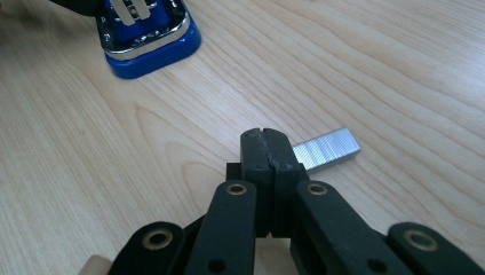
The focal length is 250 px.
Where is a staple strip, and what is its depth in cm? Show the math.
Location: (328, 148)
Edge pixels: (321, 136), (331, 161)
Apparent size = sqrt((331 - 321)^2 + (161 - 136)^2) = 27 px
Real size ≈ 1.2 cm
Distance from the camera = focal length * real size / apparent size = 250 * 1.2 / 27 = 11.1 cm
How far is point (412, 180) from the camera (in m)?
0.103
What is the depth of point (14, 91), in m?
0.156
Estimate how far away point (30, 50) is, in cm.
17.2
